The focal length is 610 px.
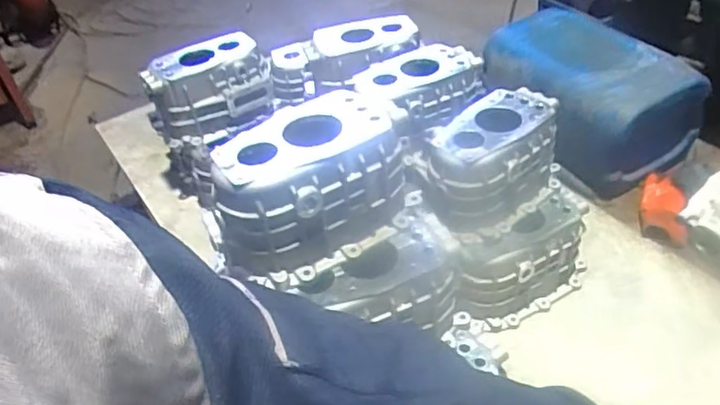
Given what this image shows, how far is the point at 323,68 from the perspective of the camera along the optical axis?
1.34 m

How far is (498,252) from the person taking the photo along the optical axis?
3.459ft

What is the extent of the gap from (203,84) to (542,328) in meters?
0.87

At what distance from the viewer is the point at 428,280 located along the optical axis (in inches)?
32.32

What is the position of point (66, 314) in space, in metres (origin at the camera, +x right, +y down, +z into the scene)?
(-0.090, 0.035, 0.187)

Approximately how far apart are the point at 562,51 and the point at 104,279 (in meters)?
1.46

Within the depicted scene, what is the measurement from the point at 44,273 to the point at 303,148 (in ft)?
1.98

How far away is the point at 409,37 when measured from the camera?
4.686ft

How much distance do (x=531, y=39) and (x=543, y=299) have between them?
2.415 feet

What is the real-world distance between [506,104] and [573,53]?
415mm

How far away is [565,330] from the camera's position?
1137 millimetres

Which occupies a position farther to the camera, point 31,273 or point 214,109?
point 214,109

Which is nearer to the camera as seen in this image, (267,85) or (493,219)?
(493,219)

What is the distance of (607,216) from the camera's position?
4.458 feet

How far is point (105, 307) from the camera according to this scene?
19.4cm

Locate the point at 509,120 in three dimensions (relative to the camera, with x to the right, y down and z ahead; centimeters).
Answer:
(26.9, -14.8, 109.4)

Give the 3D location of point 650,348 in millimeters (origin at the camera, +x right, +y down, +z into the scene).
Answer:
(524, 263, 1096)

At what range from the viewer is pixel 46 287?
185 mm

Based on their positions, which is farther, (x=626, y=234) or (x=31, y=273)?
(x=626, y=234)

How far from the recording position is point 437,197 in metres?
1.08

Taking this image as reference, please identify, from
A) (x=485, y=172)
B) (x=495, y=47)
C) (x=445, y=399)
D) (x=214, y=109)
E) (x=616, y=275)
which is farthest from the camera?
(x=495, y=47)

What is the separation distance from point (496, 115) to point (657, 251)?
0.48m

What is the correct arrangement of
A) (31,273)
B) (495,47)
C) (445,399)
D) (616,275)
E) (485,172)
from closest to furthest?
(31,273), (445,399), (485,172), (616,275), (495,47)
